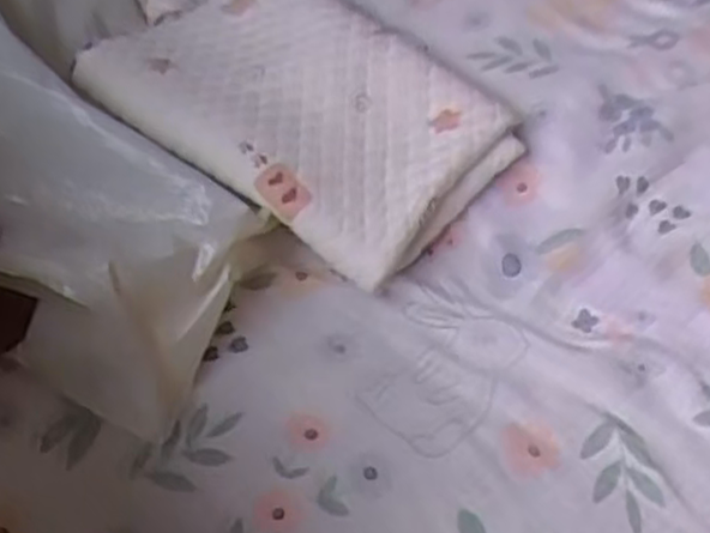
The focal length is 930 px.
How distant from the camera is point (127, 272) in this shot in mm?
546

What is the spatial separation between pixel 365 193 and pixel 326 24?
15.9 cm

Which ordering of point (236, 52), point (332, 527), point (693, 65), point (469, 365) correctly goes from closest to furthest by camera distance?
1. point (332, 527)
2. point (469, 365)
3. point (236, 52)
4. point (693, 65)

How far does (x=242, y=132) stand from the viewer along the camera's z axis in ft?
2.15

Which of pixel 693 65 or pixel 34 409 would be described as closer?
pixel 34 409

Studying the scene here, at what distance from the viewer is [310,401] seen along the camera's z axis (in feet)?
1.98

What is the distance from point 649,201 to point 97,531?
0.45 metres

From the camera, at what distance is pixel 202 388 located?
605mm

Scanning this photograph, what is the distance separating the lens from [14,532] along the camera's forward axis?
55.6 cm

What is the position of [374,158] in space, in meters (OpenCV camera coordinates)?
(0.014, -0.079, 0.676)

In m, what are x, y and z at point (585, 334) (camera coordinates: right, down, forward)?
(0.158, 0.047, 0.642)

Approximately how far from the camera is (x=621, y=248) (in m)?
0.67

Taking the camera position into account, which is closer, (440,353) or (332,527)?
(332,527)

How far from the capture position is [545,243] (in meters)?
0.67

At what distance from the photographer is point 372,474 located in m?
0.58

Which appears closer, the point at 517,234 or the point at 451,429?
the point at 451,429

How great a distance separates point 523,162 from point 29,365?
15.11 inches

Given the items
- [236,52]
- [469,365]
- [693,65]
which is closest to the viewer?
[469,365]

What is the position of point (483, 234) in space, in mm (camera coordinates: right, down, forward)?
(94, -24, 681)

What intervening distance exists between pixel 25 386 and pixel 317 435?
0.635 feet

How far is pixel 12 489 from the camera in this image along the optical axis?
576 mm

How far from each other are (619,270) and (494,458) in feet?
0.56

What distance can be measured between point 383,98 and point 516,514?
0.32m
